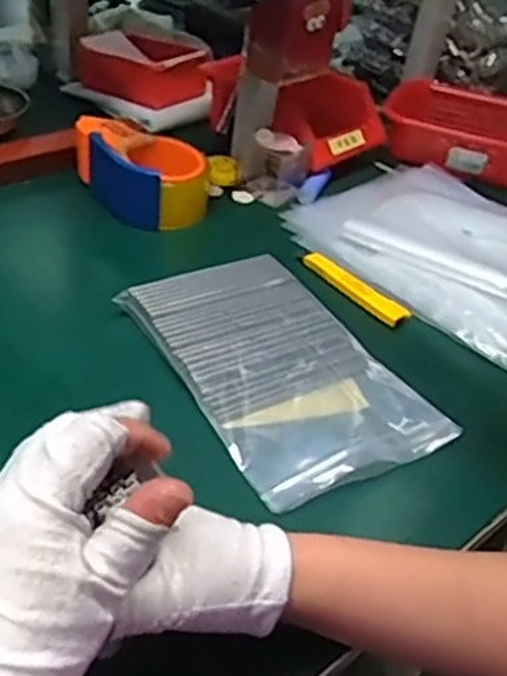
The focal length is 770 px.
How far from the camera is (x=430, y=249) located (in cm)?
71.1

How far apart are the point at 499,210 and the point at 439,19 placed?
351mm

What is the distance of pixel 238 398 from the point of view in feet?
1.81

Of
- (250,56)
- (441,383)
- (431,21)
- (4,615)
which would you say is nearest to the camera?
(4,615)

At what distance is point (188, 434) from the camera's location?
538mm

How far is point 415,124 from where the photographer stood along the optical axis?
883mm

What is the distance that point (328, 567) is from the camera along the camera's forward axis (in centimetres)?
39.3

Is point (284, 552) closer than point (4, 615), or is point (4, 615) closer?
point (4, 615)

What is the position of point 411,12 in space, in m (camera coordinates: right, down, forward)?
(0.199, -0.412, 1.025)

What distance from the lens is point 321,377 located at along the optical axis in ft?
1.90

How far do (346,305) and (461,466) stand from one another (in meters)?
0.17

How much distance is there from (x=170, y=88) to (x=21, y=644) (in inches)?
30.14

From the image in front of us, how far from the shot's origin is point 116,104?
0.93 metres

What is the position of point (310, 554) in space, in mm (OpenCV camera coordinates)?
(29, 111, 395)

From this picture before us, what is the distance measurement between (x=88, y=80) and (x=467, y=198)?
1.583 ft

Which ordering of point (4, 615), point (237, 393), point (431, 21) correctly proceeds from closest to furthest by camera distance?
1. point (4, 615)
2. point (237, 393)
3. point (431, 21)

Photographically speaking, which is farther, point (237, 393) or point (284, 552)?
point (237, 393)

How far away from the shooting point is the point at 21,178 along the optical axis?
0.79 m

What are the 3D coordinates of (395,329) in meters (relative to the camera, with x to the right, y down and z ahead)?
(0.119, -0.007, 0.667)

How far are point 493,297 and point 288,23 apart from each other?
0.989 ft

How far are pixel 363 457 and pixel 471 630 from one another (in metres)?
0.16

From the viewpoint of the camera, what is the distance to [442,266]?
696mm

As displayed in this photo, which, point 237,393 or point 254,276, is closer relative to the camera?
point 237,393
